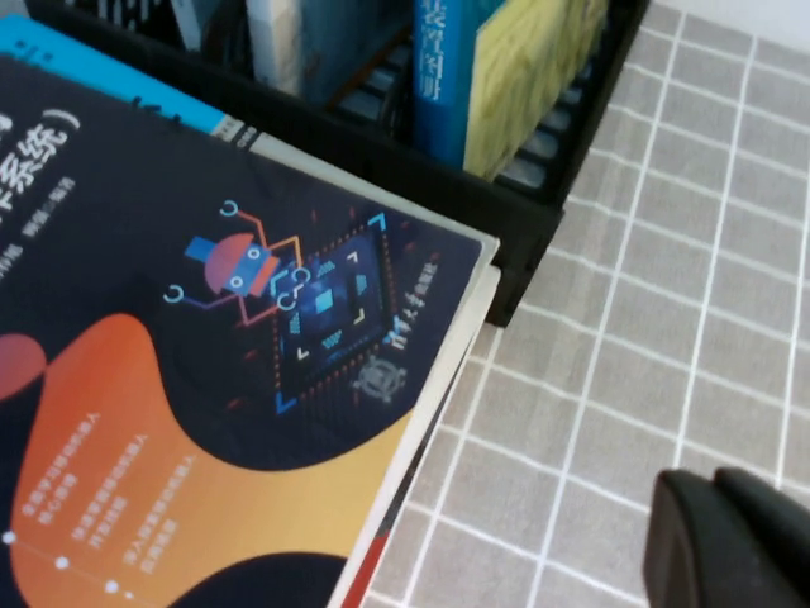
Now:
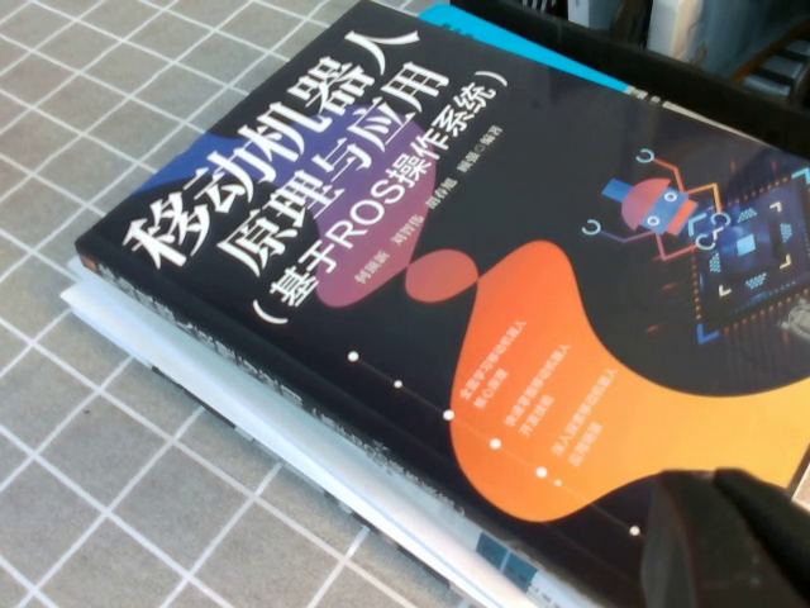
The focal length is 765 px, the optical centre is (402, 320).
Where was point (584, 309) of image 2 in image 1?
[163, 391]
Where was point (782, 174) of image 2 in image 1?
[359, 221]
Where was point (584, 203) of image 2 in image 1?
[165, 266]
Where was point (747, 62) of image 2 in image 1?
[373, 60]
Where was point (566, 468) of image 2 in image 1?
[138, 577]
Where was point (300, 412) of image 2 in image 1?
out of view
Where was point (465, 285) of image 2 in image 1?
[30, 377]
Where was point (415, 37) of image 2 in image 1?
out of view
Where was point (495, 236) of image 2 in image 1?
[66, 313]
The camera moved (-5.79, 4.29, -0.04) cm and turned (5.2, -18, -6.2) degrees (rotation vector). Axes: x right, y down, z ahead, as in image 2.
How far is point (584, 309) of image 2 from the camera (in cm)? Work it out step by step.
Match in image 1: (163, 391)
Lens distortion: small
Without the rotation = (163, 391) rotated by (-5.2, 18, 6.2) degrees = (400, 445)
Shift in x = 400 − 584 = -184 px
Pixels from centre = 400 − 402 = -2 px
Depth = (focal length × move right − pixels from centre × move ahead) / shift = (765 × (-5.79) − (-2) × (-0.04)) / (-184) = (-4429.35 − 0.08) / (-184) = -4429.43 / (-184) = 24.1 cm
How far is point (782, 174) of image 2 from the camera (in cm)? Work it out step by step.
Match in image 1: (359, 221)
Lens distortion: small
Without the rotation = (359, 221) rotated by (-5.2, 18, 6.2) degrees = (611, 298)
Shift in x = 611 − 782 = -171 px
Pixels from centre = 611 − 402 = 209 px
Depth = (focal length × move right − pixels from centre × move ahead) / shift = (765 × (-5.79) − 209 × (-0.04)) / (-171) = (-4429.35 − (-8.36)) / (-171) = -4420.99 / (-171) = 25.9 cm
